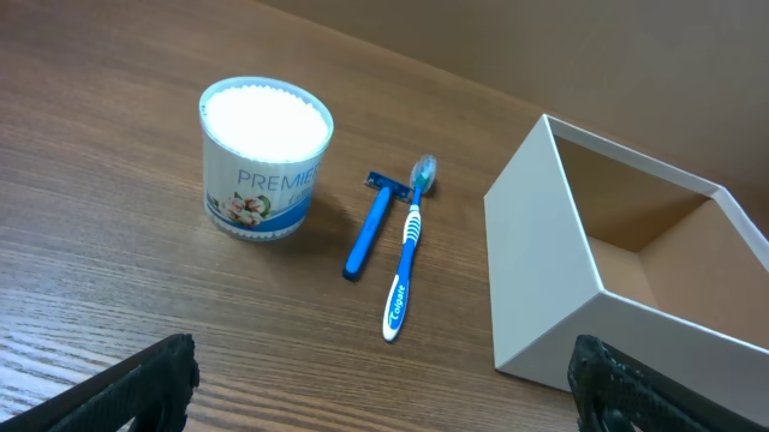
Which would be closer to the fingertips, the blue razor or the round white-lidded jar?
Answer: the round white-lidded jar
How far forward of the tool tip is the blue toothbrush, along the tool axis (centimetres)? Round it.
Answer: 17 cm
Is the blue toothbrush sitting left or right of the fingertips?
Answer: right
